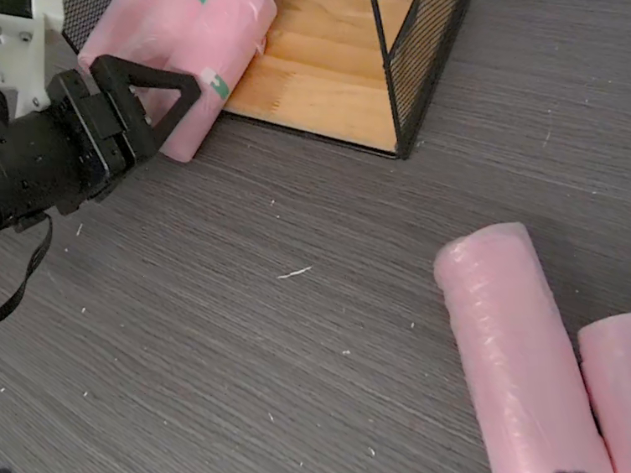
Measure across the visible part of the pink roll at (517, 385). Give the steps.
Physical size ≈ 5.0 cm
Opposite edges: (472, 399), (576, 367)
Size in the image = √((576 − 472)² + (399 − 367)²) = 109 px
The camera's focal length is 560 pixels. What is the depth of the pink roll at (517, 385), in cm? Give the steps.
Distance = focal length × physical size / size in the image = 560 × 5.0 / 109 = 25.7 cm
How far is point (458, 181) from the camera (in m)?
0.378
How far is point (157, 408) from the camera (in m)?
0.358
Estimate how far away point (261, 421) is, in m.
0.335
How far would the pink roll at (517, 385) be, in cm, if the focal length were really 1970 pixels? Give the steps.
Distance = focal length × physical size / size in the image = 1970 × 5.0 / 109 = 90.4 cm
